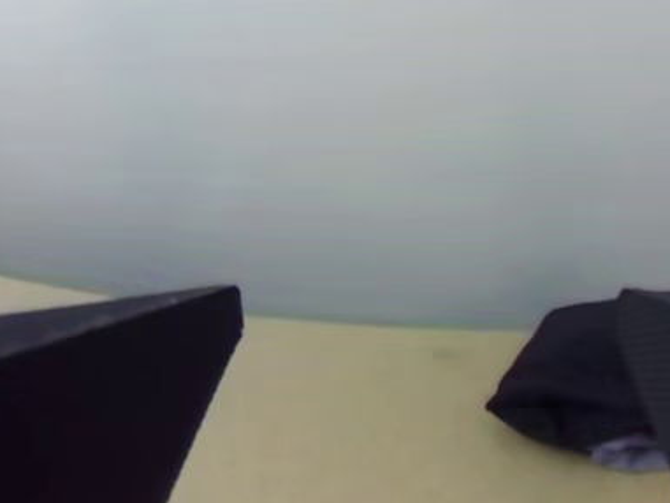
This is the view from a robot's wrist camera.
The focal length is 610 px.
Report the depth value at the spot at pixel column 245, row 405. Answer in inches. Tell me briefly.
It's about 20.2 inches away.
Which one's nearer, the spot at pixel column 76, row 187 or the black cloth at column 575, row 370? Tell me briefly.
The black cloth at column 575, row 370.
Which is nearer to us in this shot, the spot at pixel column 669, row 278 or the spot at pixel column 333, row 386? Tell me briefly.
The nearer one is the spot at pixel column 333, row 386.
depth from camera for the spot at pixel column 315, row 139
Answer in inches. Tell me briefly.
I'd estimate 25.9 inches.
